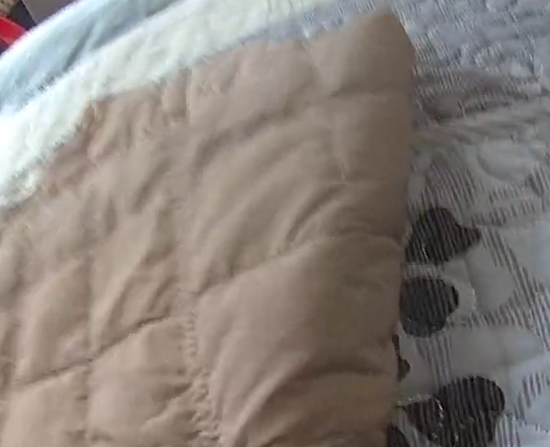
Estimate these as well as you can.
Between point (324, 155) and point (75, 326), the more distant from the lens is point (75, 326).
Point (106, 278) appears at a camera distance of 18.2 cm.
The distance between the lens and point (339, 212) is 13.6 cm.
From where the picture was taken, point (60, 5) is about 237.7 cm away.
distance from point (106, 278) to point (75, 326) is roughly 2.3 cm
